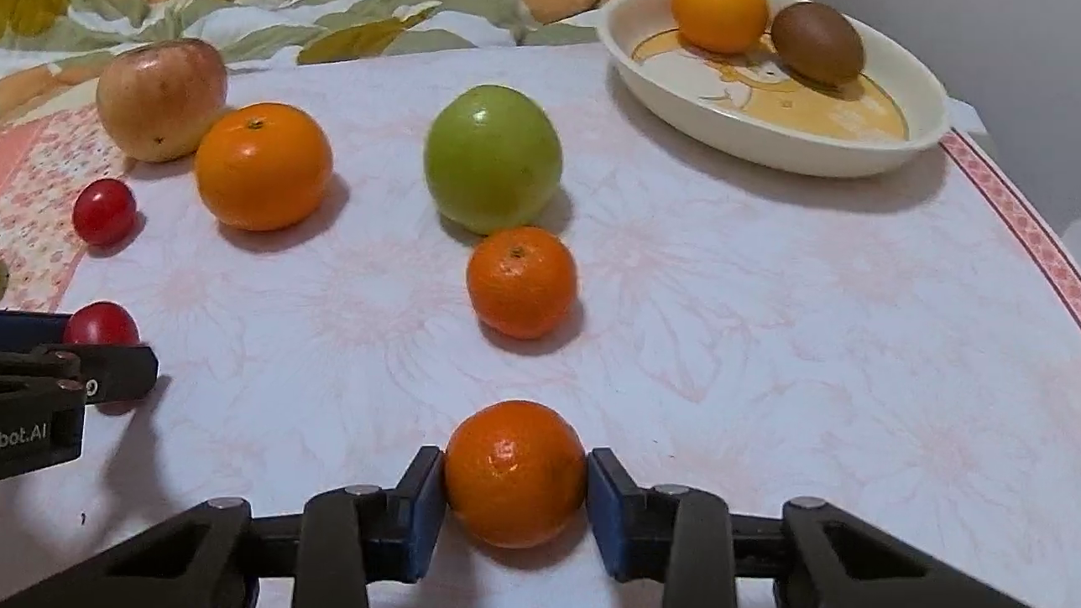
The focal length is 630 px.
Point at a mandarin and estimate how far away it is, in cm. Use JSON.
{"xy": [515, 473], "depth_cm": 12.8}
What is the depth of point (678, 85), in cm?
30.7
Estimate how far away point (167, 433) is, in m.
0.181
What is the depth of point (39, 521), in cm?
15.6
